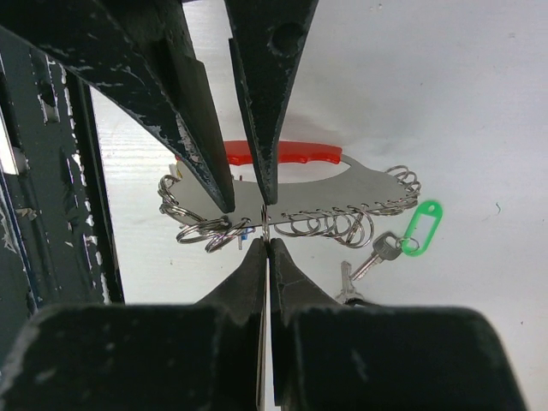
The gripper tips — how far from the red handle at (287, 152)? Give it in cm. About 10.1 centimetres from the red handle at (287, 152).
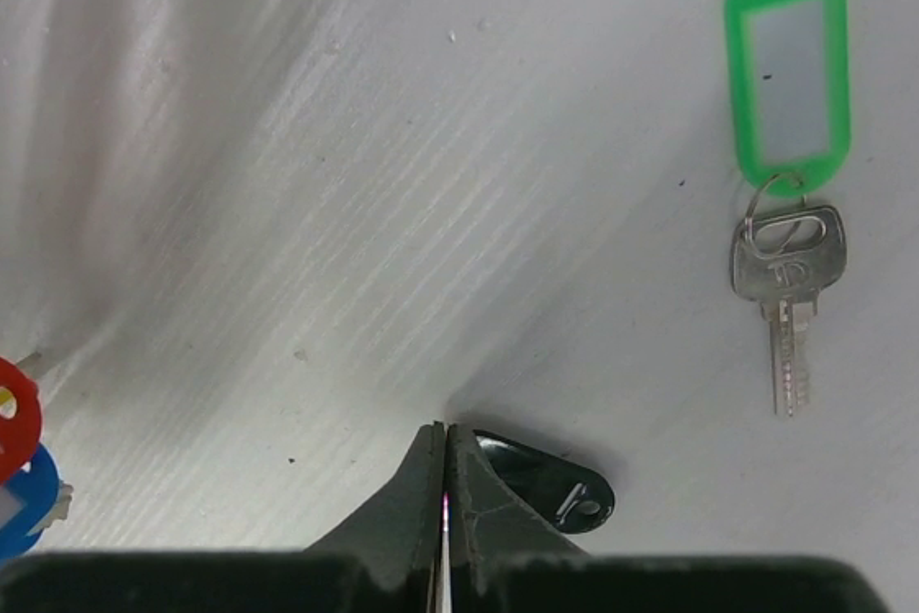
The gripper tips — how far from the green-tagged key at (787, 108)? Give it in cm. About 10.1 centimetres from the green-tagged key at (787, 108).
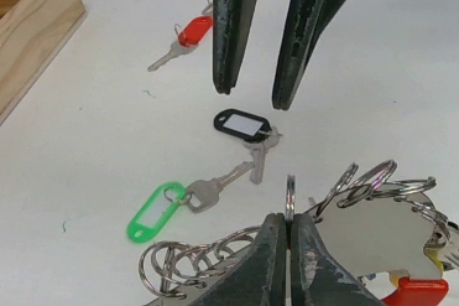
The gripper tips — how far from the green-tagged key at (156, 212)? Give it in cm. About 18.3 centimetres from the green-tagged key at (156, 212).
